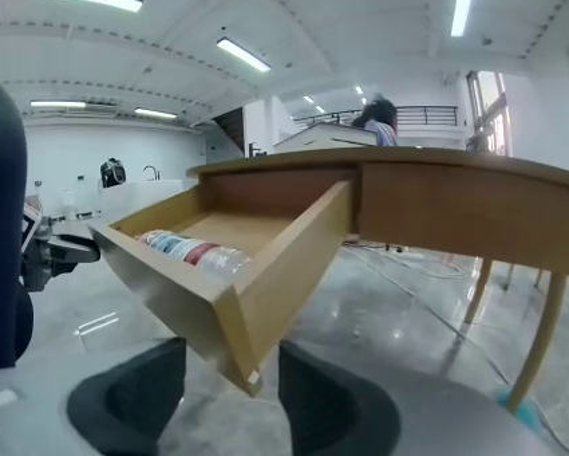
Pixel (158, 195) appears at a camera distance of 2.23 metres.
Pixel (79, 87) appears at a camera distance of 2.26 metres.
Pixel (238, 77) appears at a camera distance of 3.85 metres.
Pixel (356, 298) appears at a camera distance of 0.74 metres.
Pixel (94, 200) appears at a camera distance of 3.80 metres.
